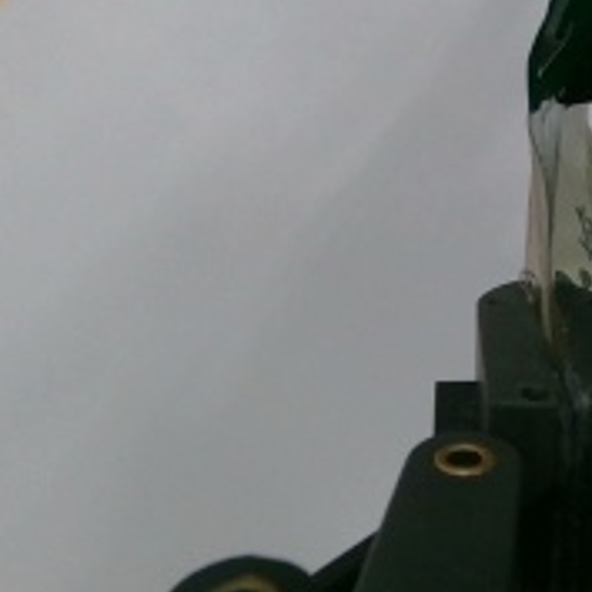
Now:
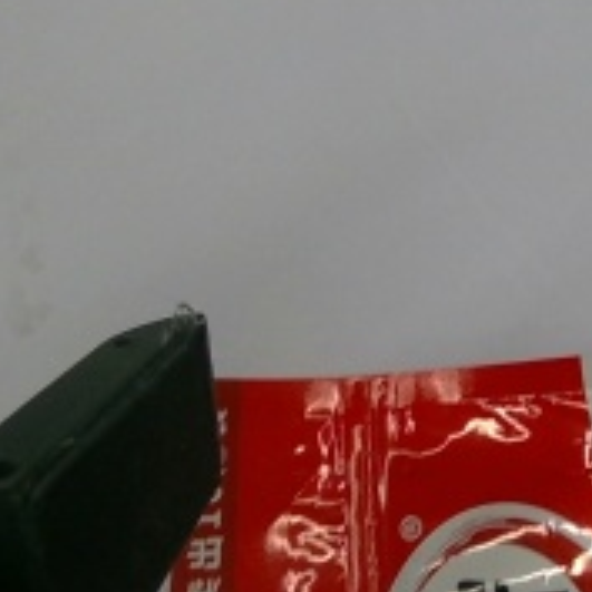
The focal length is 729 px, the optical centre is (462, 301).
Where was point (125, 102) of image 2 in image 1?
out of view
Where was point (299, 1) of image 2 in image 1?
out of view
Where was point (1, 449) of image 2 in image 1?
on the gripper
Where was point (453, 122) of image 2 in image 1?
[7, 533]
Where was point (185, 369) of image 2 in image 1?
on the gripper
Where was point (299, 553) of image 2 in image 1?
out of view
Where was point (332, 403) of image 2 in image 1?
out of view
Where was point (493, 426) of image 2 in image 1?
out of view
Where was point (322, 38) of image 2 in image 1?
out of view
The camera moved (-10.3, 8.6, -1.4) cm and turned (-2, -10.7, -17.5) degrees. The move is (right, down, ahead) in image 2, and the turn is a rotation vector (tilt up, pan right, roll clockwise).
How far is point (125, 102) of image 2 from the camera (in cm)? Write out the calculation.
Same point in image 1: out of view, so can't triangulate
Depth by eye ≈ 26.3 cm
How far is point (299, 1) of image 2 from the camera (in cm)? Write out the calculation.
Same point in image 1: out of view, so can't triangulate
Depth by eye ≈ 28.8 cm
